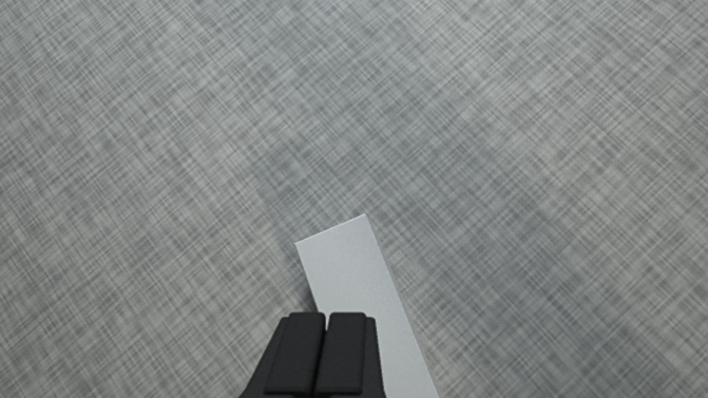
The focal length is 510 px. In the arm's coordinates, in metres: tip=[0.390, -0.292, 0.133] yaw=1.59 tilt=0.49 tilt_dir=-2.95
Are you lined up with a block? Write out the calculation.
Block: at (369, 288)
Where the gripper would land: (375, 320)
Offset right in the image ≈ -0.002 m
Offset up in the image ≈ 0.013 m
Image right, in the arm's axes = (cos(yaw), sin(yaw)) = (cos(1.59), sin(1.59)) = (-0.019, 1.000)
Image up, in the arm's axes = (-sin(yaw), cos(yaw)) = (-1.000, -0.019)
Move = offset right × image right + offset up × image up = -0.002 × (-0.019, 1.000) + 0.013 × (-1.000, -0.019) = (-0.013, -0.002) m
New position = tip + move = (0.390, -0.292) + (-0.013, -0.002) = (0.377, -0.294) m
Length of the move = √((-0.013)² + (-0.002)²) = 0.013 m
Lined up (within 0.02 m)? 0.013 < 0.02, so yes
